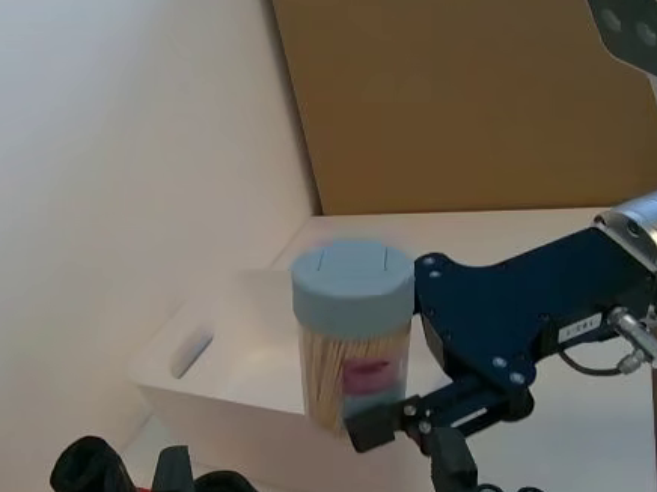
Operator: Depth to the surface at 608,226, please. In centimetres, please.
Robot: 29.4 cm or so.
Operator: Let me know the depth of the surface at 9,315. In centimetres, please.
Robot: Approximately 49.4 cm.
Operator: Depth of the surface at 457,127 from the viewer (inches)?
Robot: 34.7 in or so.
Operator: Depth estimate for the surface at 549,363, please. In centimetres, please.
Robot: Its depth is about 63.3 cm.
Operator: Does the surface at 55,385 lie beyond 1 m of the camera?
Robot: No
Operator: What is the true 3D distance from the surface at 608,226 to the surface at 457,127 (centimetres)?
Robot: 61.2 cm
